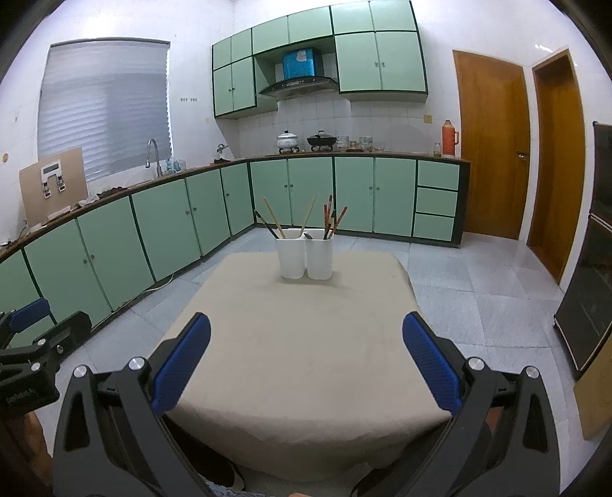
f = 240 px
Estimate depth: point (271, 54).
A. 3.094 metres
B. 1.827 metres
B
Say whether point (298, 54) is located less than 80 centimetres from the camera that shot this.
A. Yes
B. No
B
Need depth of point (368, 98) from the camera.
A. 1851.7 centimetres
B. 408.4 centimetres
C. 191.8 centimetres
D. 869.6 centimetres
C
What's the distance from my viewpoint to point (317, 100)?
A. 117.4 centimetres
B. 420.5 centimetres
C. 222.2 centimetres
C
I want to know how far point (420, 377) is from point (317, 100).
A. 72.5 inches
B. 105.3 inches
B
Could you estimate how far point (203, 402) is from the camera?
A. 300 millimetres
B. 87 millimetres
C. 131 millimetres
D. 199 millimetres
A
